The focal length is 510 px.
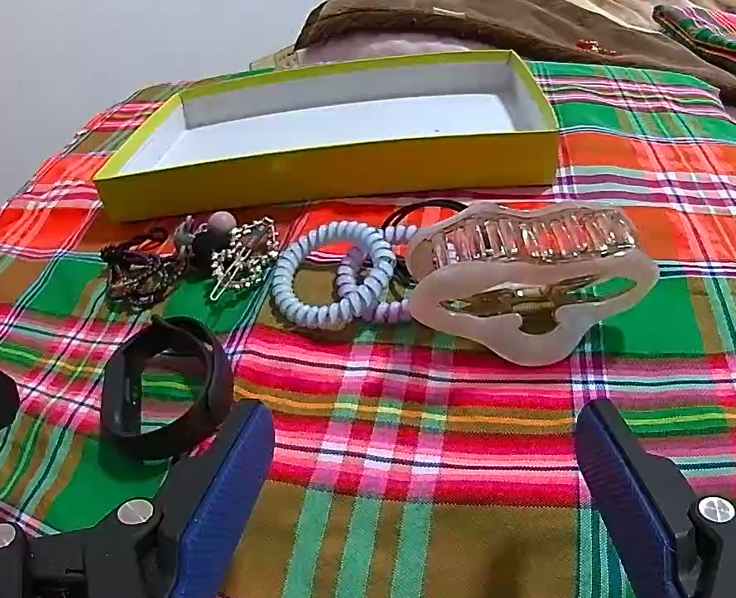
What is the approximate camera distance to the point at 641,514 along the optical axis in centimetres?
7.2

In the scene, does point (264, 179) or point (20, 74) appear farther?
point (20, 74)

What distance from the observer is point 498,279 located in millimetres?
159

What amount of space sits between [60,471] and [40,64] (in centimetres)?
97.9

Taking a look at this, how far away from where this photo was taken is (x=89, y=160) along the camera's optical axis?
0.395 metres

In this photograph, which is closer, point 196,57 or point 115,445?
point 115,445

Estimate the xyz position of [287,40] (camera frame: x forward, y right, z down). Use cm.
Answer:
(130.4, -24.3, -72.9)

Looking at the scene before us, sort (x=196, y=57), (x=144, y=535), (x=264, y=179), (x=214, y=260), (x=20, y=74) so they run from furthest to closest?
(x=196, y=57) → (x=20, y=74) → (x=264, y=179) → (x=214, y=260) → (x=144, y=535)

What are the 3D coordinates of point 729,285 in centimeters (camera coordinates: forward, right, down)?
(18.4, 15.9, -0.4)

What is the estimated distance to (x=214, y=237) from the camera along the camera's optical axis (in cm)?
24.3

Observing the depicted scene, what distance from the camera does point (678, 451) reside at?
0.139 meters

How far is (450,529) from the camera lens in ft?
0.454

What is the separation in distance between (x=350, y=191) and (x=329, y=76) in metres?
0.154

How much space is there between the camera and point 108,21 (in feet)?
2.857

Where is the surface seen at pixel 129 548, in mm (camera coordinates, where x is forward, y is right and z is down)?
(67, -38, 39)

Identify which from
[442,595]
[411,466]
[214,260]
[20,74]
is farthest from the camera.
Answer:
[20,74]

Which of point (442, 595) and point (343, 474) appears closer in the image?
point (442, 595)

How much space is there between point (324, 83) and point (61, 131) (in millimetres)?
818

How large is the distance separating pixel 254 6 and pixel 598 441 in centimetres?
138.0

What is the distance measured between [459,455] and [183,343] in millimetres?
117

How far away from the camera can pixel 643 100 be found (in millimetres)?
331

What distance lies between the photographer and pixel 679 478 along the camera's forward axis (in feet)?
0.247

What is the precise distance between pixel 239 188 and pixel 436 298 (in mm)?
158
